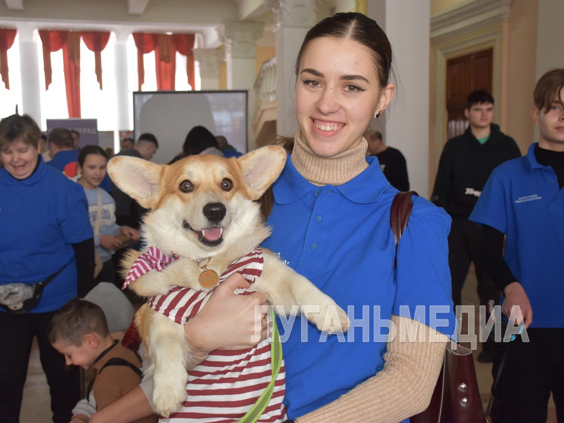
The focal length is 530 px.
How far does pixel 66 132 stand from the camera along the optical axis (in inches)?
228

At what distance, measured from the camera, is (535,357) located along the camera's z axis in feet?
7.73

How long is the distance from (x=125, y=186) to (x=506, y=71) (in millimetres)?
7830

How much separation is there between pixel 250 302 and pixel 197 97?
8857mm

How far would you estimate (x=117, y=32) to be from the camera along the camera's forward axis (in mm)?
17566

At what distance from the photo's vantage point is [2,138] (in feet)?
10.2

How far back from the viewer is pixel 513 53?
26.8 feet

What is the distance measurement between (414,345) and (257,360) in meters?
0.42

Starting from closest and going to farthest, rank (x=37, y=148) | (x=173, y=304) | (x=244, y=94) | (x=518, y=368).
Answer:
(x=173, y=304) → (x=518, y=368) → (x=37, y=148) → (x=244, y=94)

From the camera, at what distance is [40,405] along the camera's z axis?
13.2 ft

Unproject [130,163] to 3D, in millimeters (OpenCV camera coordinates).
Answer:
(-511, -163, 1782)

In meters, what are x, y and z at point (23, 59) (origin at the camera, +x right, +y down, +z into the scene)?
(-8.31, -4.88, 16.88)

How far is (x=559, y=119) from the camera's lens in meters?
2.48

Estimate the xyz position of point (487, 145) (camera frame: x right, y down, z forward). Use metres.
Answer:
(1.84, -0.59, 4.80)

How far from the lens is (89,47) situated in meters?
17.7

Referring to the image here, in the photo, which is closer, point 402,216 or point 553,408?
point 402,216

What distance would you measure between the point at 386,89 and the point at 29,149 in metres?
2.40

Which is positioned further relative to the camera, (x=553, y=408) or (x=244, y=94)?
(x=244, y=94)

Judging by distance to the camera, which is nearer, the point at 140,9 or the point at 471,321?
the point at 471,321

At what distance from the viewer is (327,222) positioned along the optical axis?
4.72ft

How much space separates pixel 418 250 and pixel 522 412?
4.95 feet

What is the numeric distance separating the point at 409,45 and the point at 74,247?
330 centimetres

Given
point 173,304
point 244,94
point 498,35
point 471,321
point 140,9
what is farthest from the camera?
point 140,9
